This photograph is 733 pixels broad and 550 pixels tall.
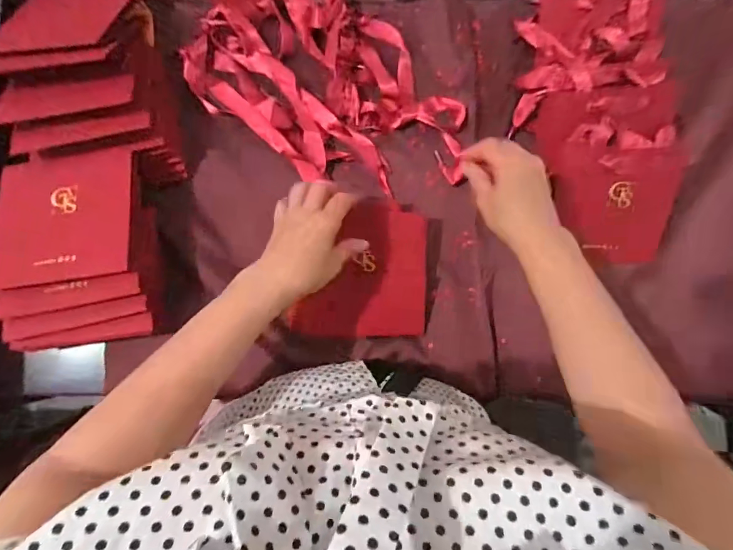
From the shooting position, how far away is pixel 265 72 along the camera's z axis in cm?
50.7

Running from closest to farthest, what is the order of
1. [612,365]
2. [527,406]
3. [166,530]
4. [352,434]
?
[166,530]
[352,434]
[612,365]
[527,406]

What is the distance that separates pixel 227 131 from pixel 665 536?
543mm

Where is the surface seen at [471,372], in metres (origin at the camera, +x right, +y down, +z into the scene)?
(0.119, 0.110, 0.465)

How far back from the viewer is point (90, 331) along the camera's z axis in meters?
0.425

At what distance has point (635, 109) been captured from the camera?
45.2 cm

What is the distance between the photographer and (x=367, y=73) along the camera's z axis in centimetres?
50.9

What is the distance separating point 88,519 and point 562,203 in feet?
1.680

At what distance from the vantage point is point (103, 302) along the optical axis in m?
0.418

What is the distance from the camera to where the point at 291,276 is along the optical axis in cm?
36.8

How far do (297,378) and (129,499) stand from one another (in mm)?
240

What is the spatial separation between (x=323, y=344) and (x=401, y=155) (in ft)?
0.824

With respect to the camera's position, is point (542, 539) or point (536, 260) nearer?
point (542, 539)

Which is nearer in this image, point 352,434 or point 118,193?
point 352,434

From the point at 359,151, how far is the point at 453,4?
233 millimetres

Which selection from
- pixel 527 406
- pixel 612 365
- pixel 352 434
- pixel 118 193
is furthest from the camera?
pixel 118 193

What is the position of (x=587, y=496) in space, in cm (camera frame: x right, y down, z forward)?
(9.4, 9.4, 17.5)

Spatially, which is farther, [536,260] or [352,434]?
[536,260]

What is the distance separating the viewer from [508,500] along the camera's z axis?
0.583ft

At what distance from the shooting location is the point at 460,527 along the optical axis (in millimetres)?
175

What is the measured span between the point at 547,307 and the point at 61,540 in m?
0.353

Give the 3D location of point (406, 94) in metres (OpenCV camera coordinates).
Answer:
(0.050, -0.227, 0.518)

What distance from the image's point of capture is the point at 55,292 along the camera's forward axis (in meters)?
0.413
